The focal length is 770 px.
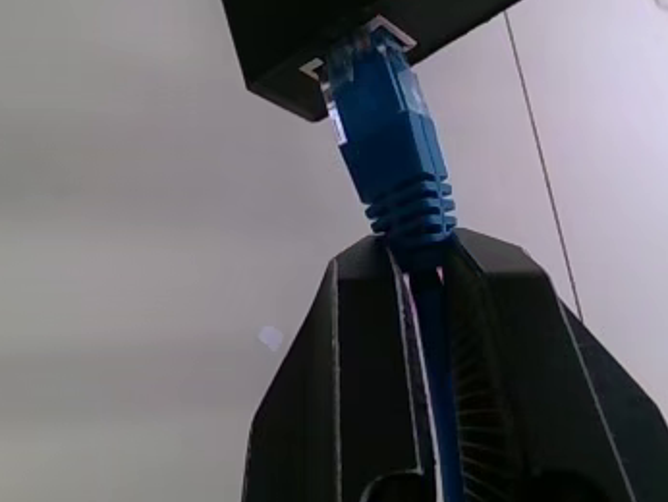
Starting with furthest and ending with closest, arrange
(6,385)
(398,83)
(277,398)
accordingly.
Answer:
(6,385) > (398,83) > (277,398)

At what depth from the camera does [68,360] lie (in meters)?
0.153

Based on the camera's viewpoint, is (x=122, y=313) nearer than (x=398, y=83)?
No

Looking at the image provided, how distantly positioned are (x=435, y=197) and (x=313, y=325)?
2.6 cm

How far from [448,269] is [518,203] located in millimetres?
161

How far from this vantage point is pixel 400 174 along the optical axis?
95mm

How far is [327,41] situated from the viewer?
0.332ft

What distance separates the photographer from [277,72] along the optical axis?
4.12 inches

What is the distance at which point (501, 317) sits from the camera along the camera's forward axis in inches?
2.90

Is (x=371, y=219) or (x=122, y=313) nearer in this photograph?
(x=371, y=219)

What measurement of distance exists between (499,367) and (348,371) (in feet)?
0.045

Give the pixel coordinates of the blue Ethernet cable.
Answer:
(389, 139)

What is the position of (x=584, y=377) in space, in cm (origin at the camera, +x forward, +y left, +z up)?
(6.9, -2.2, -1.1)

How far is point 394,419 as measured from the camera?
0.068 m

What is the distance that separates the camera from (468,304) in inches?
3.06

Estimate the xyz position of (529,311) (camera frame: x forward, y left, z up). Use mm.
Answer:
(75, -19, -6)

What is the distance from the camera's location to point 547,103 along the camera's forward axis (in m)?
0.266
